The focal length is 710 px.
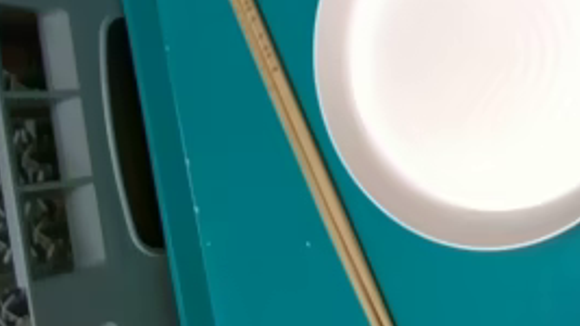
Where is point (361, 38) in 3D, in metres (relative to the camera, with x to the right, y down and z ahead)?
(0.040, -0.067, 0.379)

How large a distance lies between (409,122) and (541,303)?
114 millimetres

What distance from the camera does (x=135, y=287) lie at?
461 millimetres

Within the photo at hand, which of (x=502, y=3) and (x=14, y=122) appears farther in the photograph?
(x=14, y=122)

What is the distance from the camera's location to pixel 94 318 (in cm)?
44.0

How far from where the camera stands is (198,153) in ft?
1.53

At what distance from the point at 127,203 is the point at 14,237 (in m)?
0.07

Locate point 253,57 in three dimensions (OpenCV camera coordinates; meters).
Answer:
(-0.020, -0.063, 0.432)

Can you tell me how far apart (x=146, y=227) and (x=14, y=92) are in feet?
0.36

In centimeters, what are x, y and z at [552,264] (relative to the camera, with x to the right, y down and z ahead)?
(12.7, 4.9, 32.6)

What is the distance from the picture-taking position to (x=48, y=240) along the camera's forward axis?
16.86 inches

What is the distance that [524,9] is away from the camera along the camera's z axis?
322 mm

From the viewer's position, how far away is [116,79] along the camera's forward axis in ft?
1.54

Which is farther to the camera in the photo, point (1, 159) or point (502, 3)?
point (1, 159)

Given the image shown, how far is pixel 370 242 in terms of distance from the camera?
1.281ft

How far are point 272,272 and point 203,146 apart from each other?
3.63 inches

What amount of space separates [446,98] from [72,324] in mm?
247

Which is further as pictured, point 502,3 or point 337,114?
point 337,114

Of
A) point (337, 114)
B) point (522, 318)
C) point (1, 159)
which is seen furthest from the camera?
point (1, 159)

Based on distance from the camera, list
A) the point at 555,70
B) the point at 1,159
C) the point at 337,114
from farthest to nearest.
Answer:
the point at 1,159
the point at 337,114
the point at 555,70

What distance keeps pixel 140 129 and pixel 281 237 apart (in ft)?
0.39

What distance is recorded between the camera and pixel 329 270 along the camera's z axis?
410 millimetres

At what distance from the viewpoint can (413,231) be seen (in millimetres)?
373
